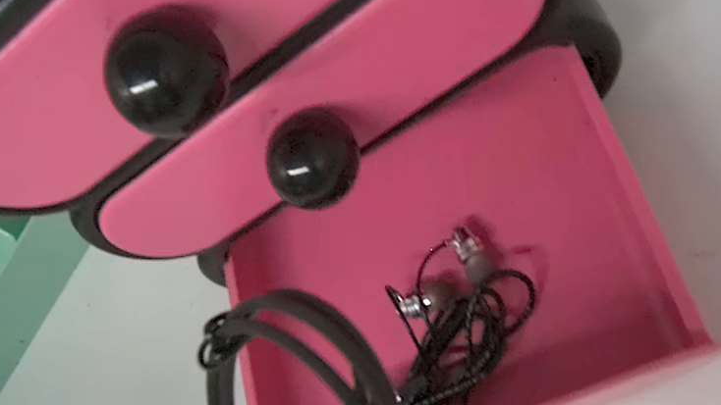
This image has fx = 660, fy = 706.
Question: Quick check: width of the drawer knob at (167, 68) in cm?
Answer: 2.9

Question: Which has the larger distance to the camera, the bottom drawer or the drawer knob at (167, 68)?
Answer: bottom drawer

